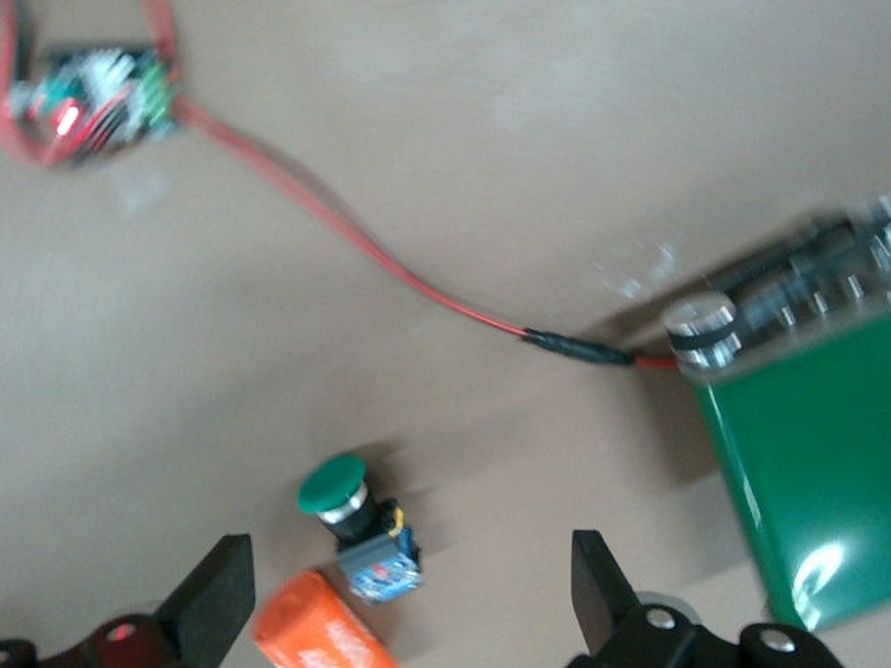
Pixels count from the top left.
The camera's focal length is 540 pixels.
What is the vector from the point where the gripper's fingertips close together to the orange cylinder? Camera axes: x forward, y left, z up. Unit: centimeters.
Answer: 11.9, 6.7, -8.9
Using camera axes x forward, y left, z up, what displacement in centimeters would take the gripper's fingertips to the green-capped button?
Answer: 11.3, 4.8, -1.0
